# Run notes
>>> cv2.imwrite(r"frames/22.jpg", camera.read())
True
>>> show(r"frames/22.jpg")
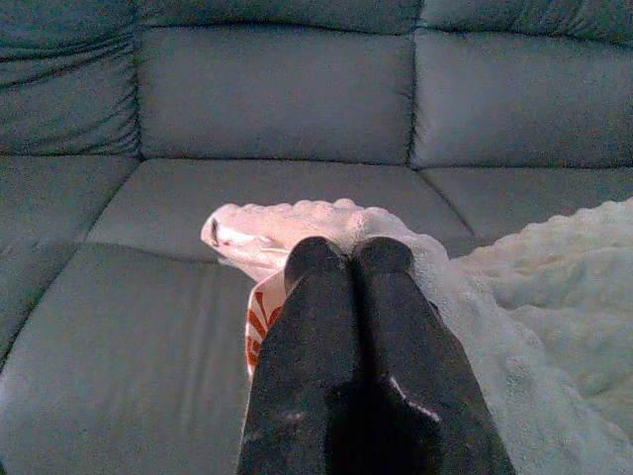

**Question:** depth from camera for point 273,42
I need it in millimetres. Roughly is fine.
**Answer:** 799 mm.

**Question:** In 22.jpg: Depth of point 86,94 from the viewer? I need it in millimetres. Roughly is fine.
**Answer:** 747 mm.

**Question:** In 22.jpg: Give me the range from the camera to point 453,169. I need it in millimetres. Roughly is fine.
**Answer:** 845 mm.

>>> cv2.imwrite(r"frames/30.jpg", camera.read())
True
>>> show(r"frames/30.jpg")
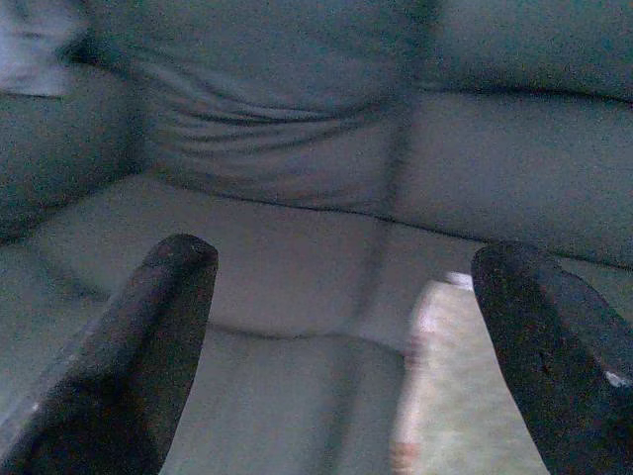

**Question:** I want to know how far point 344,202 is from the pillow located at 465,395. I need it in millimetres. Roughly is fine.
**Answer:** 439 mm.

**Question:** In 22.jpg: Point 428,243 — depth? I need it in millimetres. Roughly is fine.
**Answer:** 108 mm.

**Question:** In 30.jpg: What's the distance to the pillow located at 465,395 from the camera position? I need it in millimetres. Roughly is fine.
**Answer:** 407 mm.

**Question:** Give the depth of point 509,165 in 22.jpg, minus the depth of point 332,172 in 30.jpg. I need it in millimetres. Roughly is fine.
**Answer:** 125 mm.

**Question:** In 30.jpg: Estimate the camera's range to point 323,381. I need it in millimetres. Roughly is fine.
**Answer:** 486 mm.

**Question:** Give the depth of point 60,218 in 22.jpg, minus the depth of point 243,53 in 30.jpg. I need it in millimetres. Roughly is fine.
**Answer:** -107 mm.

